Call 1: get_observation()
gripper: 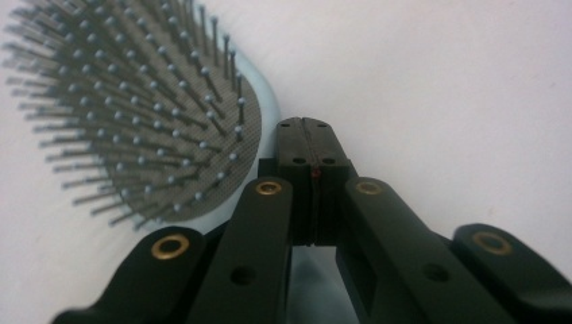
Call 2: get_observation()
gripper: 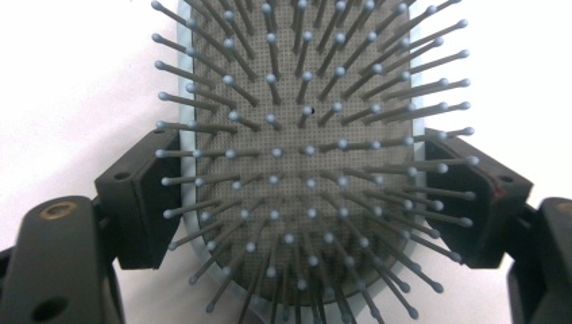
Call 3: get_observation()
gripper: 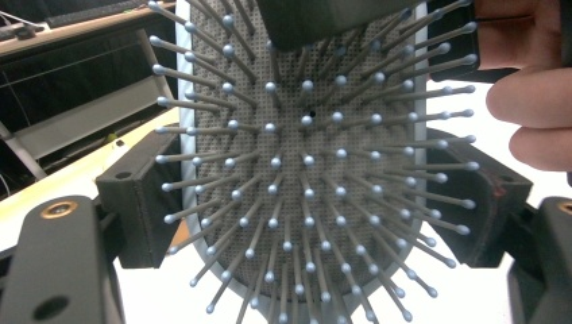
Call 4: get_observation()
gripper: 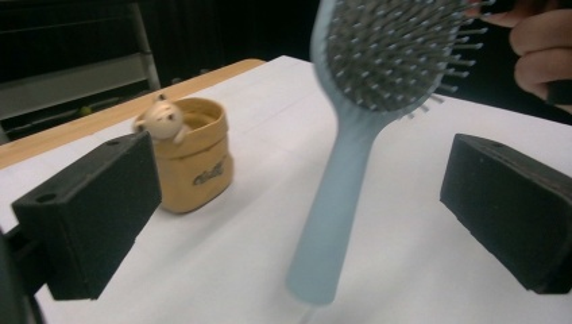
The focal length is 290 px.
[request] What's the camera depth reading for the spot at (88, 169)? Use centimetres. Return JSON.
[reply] {"answer_cm": 6.4}
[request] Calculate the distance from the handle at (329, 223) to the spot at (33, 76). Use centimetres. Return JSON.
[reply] {"answer_cm": 174.6}
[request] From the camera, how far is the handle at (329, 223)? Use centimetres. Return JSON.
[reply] {"answer_cm": 15.5}
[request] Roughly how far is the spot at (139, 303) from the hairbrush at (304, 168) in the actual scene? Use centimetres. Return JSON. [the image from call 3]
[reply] {"answer_cm": 19.6}
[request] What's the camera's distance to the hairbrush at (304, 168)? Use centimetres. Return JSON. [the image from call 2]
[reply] {"answer_cm": 9.0}
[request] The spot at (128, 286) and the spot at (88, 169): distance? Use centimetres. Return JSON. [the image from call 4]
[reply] {"answer_cm": 17.9}
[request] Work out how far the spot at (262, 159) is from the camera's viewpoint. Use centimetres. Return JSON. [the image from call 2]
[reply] {"answer_cm": 9.0}
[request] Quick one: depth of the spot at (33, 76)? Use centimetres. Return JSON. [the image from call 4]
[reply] {"answer_cm": 134.9}
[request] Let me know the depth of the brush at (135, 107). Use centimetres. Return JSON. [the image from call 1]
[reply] {"answer_cm": 10.9}
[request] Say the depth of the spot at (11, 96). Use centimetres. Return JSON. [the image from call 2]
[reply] {"answer_cm": 12.5}
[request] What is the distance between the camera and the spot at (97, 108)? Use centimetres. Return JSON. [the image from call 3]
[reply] {"answer_cm": 156.5}
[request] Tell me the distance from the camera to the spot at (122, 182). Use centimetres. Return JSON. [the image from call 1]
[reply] {"answer_cm": 10.8}
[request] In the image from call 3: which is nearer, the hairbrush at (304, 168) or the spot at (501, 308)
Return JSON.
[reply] {"answer": "hairbrush at (304, 168)"}
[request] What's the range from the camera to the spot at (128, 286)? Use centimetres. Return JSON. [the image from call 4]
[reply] {"answer_cm": 20.6}
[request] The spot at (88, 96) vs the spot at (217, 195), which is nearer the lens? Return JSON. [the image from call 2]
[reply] {"answer": "spot at (217, 195)"}
